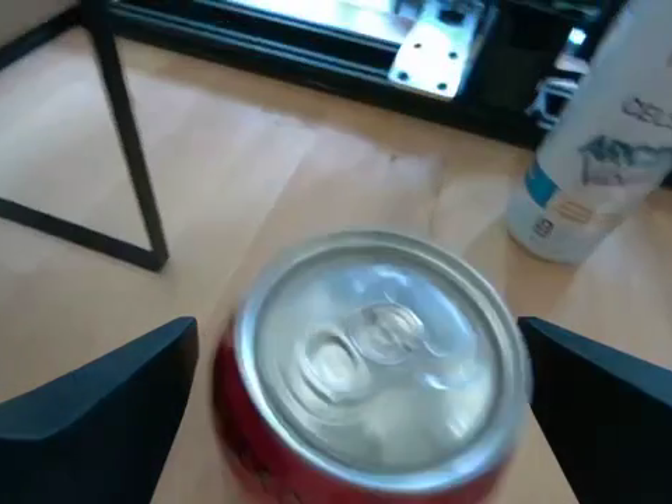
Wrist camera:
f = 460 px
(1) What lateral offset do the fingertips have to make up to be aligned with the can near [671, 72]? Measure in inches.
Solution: 5.2 inches right
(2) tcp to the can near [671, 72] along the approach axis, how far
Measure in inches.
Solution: 3.8 inches
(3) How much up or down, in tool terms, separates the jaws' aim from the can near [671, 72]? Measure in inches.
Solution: 2.5 inches up
